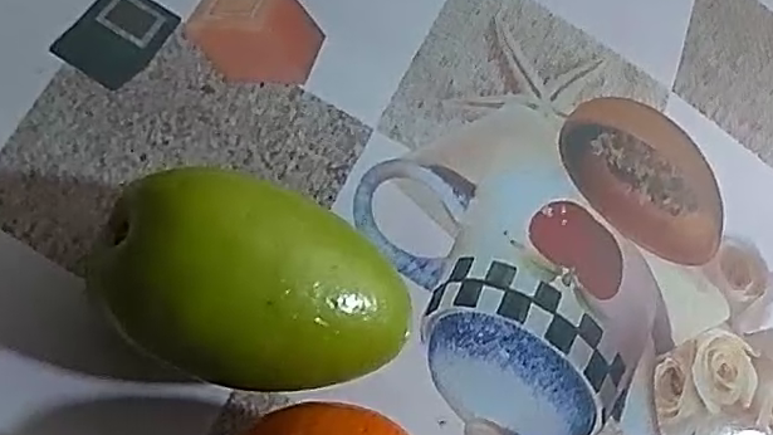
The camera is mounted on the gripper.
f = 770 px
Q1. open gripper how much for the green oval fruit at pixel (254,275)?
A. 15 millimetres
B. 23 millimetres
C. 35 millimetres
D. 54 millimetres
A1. C. 35 millimetres

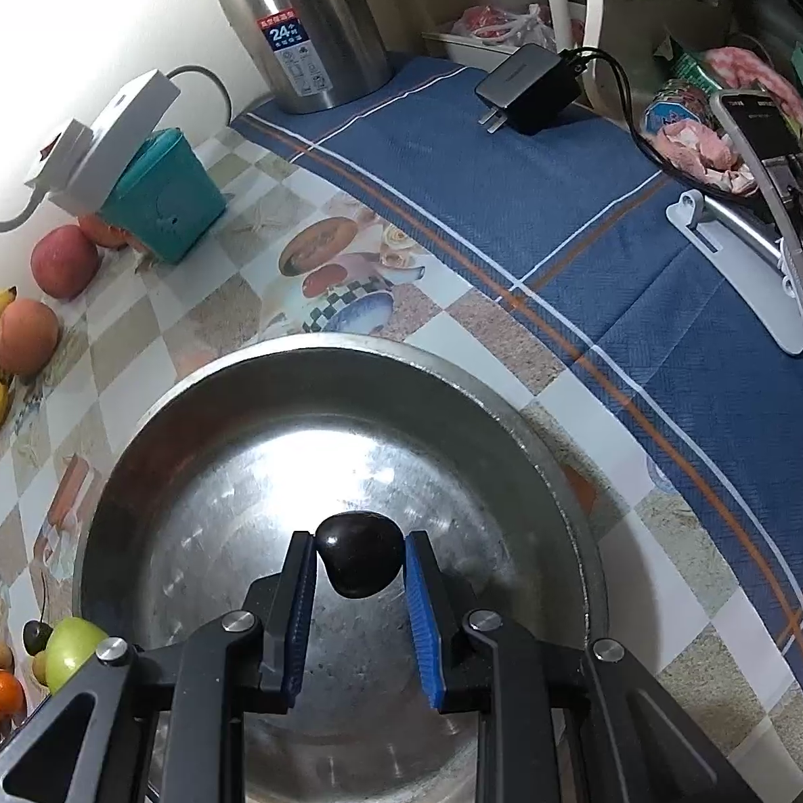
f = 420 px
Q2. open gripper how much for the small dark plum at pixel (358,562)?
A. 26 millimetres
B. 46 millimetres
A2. A. 26 millimetres

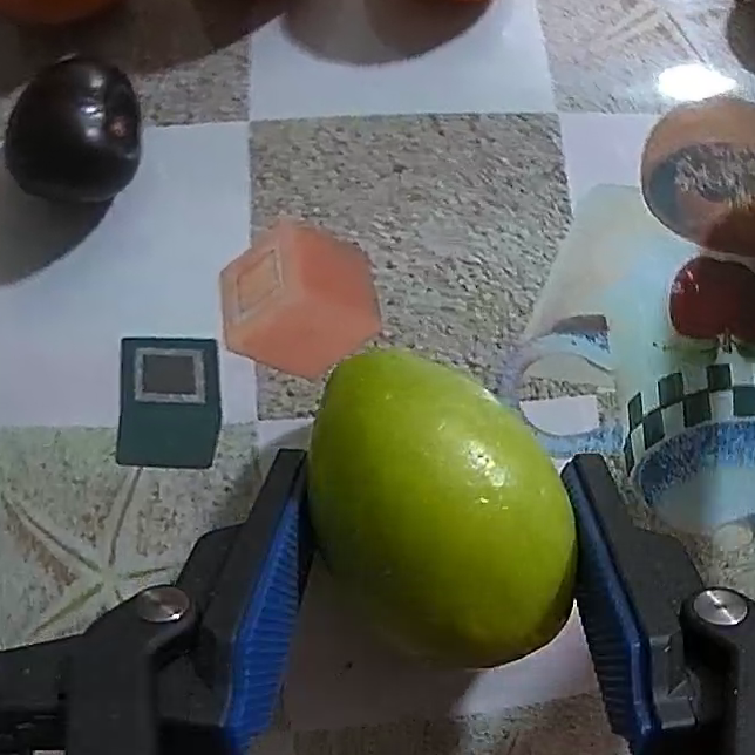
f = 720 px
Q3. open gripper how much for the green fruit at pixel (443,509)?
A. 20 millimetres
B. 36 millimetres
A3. B. 36 millimetres

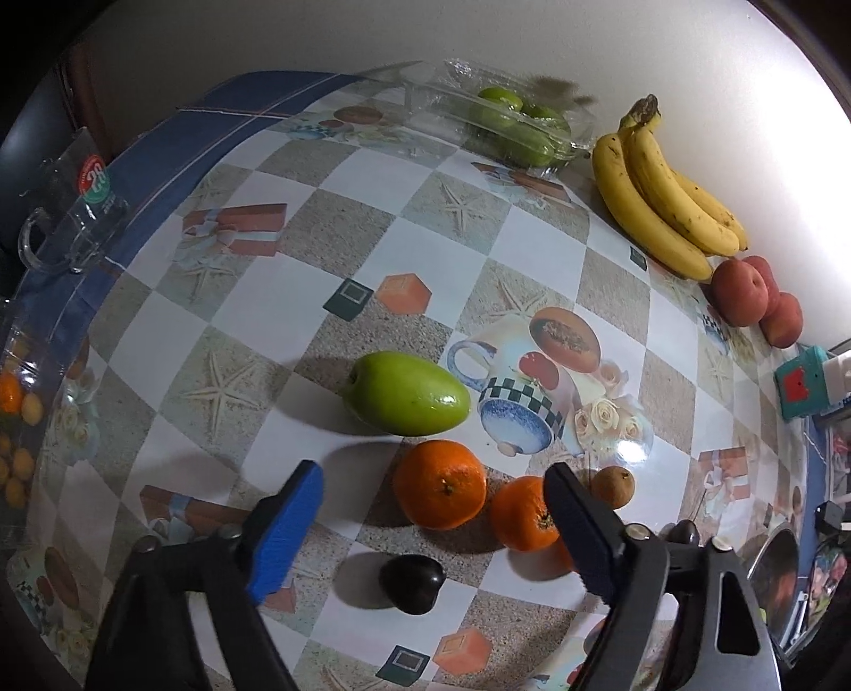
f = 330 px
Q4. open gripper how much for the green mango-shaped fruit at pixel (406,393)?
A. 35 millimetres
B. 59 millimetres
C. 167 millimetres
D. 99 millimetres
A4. A. 35 millimetres

